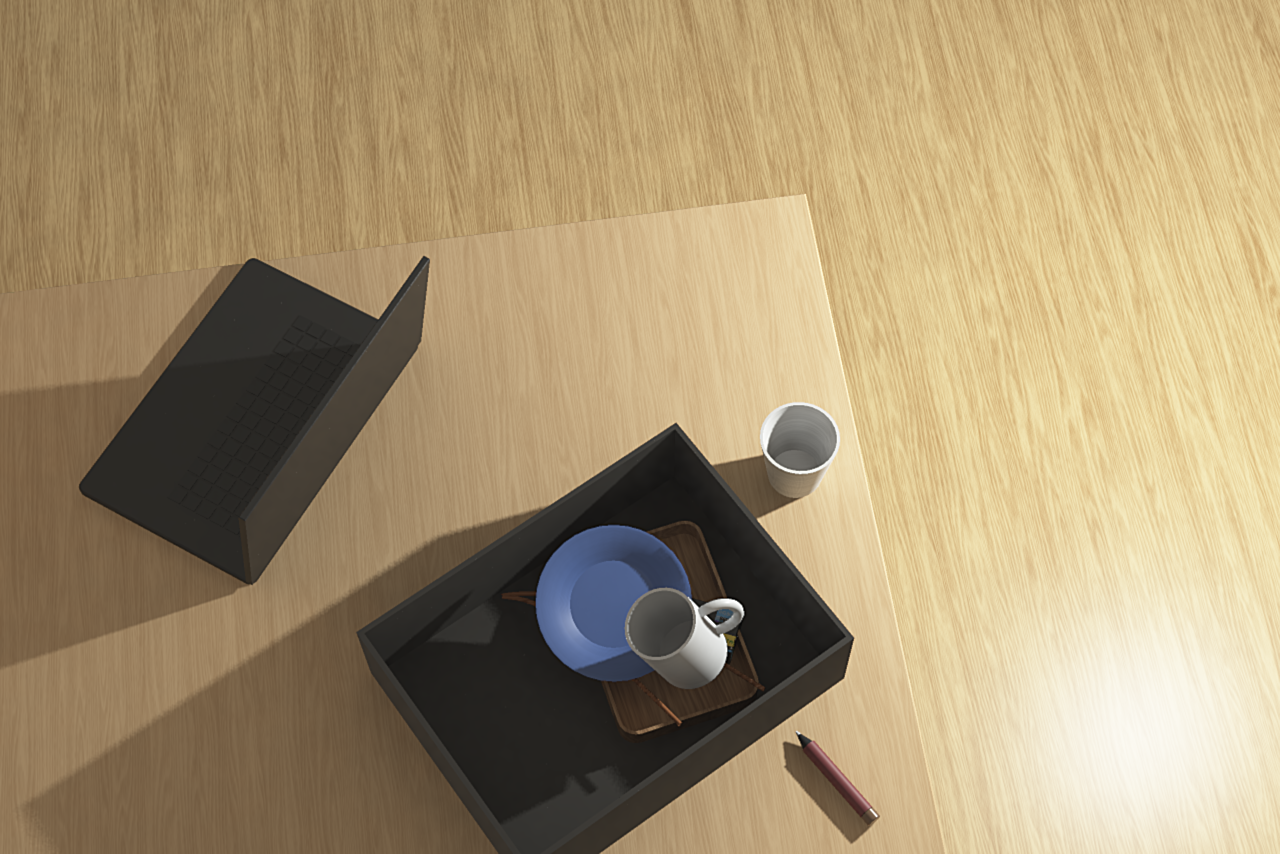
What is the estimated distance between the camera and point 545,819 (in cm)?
206.9

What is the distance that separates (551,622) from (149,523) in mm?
470

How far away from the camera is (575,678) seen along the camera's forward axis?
2.136m

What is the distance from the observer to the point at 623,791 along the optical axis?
208.1 centimetres

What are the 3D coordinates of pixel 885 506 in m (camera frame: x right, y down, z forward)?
(0.355, 0.115, 2.934)

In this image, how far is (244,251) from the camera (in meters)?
3.134

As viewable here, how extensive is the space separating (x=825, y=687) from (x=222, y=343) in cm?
78.7

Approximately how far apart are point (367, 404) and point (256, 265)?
0.255 metres

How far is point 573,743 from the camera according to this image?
82.86 inches

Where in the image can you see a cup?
(798, 447)

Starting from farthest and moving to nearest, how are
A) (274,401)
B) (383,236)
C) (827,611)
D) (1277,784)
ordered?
(383,236) → (1277,784) → (274,401) → (827,611)

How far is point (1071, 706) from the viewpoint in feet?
9.174

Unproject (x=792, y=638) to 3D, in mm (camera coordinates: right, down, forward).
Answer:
(162, 225, 2155)

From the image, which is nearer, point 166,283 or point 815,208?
point 166,283

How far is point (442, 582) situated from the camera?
2062 mm

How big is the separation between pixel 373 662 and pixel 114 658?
0.994 feet

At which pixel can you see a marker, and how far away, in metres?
(838, 780), 2.072 metres

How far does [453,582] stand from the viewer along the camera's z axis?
81.88 inches
